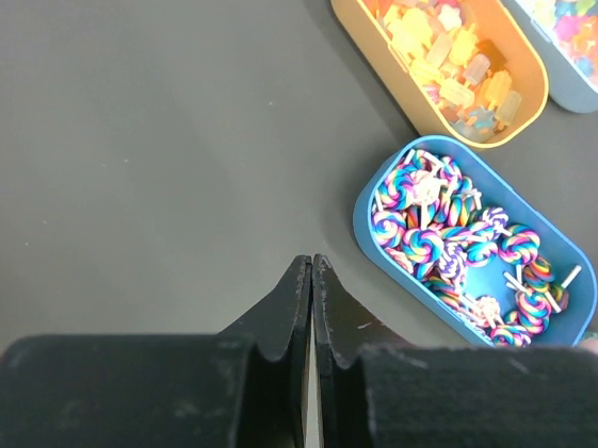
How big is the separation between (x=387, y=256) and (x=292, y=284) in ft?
0.57

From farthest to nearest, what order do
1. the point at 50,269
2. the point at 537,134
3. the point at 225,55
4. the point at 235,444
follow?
the point at 537,134, the point at 225,55, the point at 50,269, the point at 235,444

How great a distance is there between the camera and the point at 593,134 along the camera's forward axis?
365 mm

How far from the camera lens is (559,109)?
36.0 cm

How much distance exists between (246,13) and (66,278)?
0.23 m

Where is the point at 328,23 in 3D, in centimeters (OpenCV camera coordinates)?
(2.4, -16.0, 32.6)

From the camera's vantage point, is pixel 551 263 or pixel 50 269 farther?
pixel 551 263

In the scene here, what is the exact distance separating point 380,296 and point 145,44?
25.4 centimetres

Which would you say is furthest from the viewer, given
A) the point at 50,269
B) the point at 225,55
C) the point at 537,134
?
the point at 537,134

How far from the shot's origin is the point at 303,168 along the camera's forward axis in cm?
31.3

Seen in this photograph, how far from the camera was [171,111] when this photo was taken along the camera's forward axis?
0.979ft

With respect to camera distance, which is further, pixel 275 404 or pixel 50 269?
pixel 50 269

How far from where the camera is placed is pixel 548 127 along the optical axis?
1.169 feet

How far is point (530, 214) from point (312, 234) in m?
0.16

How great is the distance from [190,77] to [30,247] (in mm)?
159

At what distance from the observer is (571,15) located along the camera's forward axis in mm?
356

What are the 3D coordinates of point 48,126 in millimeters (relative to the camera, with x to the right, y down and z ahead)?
(-170, -67, 283)

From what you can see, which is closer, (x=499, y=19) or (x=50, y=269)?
(x=50, y=269)

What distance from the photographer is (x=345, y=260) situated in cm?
31.4

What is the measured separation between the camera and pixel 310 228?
0.31 m

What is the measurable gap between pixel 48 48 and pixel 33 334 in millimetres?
194

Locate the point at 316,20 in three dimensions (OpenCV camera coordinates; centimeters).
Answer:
(1.4, -16.1, 32.4)

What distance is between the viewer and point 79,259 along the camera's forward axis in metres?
0.28
